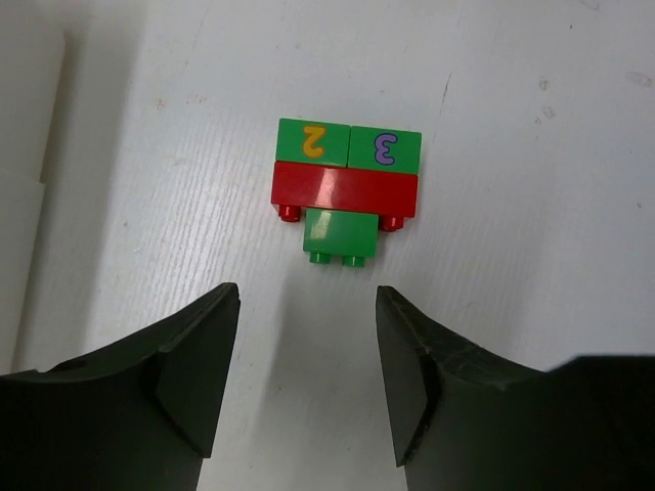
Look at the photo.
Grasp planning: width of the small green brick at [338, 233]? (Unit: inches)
0.8 inches
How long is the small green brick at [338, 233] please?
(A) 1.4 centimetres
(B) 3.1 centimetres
B
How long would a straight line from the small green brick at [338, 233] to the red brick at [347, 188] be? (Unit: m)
0.020 metres
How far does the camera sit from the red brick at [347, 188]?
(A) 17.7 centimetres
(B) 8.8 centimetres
A
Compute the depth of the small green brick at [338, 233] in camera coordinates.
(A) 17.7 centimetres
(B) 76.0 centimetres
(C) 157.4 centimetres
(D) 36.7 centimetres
A
